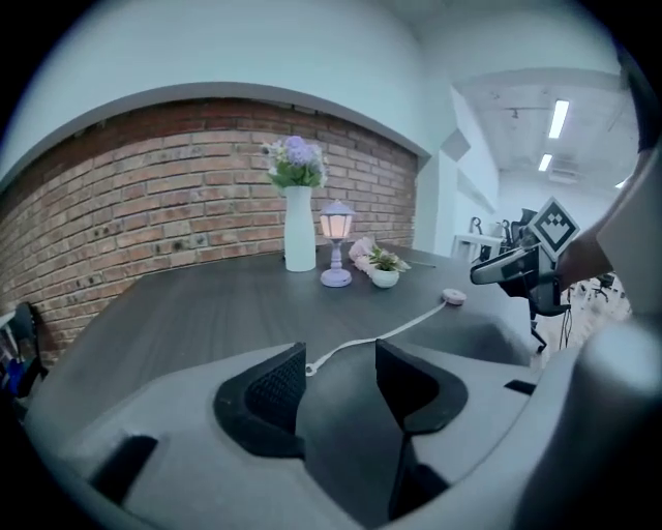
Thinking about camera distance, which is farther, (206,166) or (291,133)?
(291,133)

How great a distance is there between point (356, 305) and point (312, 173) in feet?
1.045

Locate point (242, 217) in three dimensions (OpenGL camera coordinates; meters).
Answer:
(-0.376, 0.194, -0.565)

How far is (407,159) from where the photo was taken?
3.231 ft

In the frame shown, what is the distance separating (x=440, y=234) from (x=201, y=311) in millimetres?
1453

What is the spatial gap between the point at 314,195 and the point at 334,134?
35.3cm

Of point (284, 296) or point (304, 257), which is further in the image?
point (304, 257)

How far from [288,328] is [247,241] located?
524 mm

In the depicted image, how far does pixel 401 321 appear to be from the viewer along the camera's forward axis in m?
0.228

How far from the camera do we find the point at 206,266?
0.477 metres

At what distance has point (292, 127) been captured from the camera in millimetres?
554

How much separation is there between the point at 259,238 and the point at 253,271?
9.66 inches

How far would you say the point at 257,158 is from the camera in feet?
1.729

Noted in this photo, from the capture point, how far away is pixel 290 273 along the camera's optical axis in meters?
0.423

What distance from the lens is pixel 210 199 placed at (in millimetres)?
479

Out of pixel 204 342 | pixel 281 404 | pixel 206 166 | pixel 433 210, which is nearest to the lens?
pixel 281 404

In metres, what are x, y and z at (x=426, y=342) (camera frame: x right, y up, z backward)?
(0.123, -0.103, -0.181)

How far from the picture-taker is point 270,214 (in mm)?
623

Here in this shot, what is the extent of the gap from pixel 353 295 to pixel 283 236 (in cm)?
49.5

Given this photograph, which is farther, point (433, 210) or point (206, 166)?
point (433, 210)

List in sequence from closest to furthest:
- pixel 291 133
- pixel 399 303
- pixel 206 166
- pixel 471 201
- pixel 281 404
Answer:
pixel 281 404
pixel 399 303
pixel 206 166
pixel 291 133
pixel 471 201

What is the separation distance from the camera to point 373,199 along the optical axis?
910 millimetres

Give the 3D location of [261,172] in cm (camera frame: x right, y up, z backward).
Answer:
(-30.6, 38.6, -55.3)
